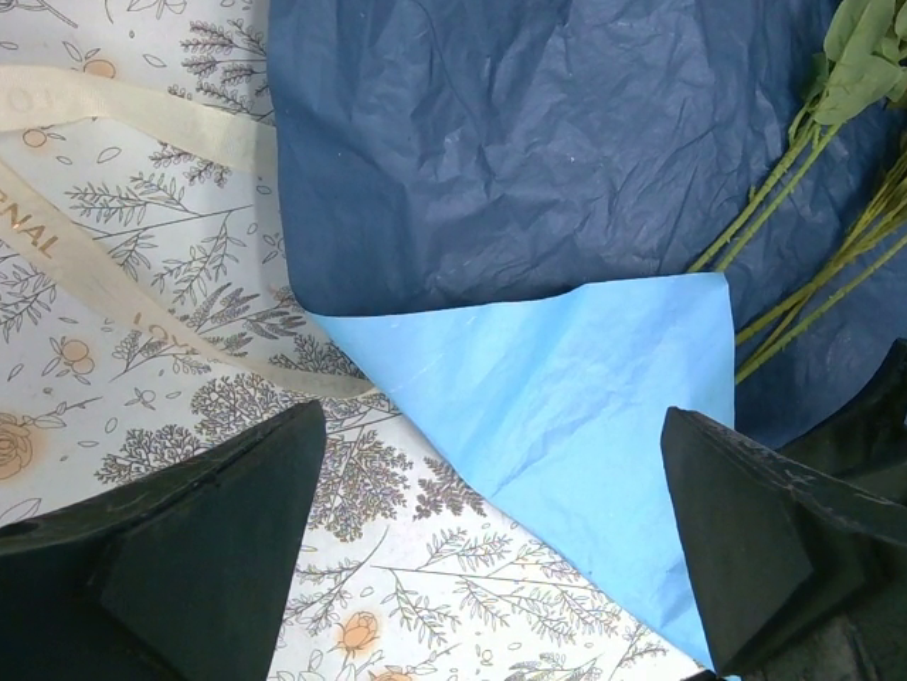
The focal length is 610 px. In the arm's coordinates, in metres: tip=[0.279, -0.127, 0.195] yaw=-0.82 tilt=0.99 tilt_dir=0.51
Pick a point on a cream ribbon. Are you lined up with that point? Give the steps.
Cream ribbon: at (0, 98)
Where the gripper would land if it went straight down: (393, 407)
Gap right in the picture ≈ -0.161 m
Gap up in the picture ≈ 0.126 m
Picture right, in the arm's axes = (cos(yaw), sin(yaw)) = (cos(-0.82), sin(-0.82)) = (0.682, -0.731)
Picture up, in the arm's axes = (-sin(yaw), cos(yaw)) = (0.731, 0.682)
Move = gap right · picture right + gap up · picture up = -0.161 · (0.682, -0.731) + 0.126 · (0.731, 0.682) = (-0.018, 0.204) m
Goal = tip + move = (0.279, -0.127) + (-0.018, 0.204) = (0.261, 0.077) m
Length of the move = √((-0.018)² + 0.204²) = 0.205 m
Lined up (within 0.02 m)? 0.205 ≥ 0.02, so no
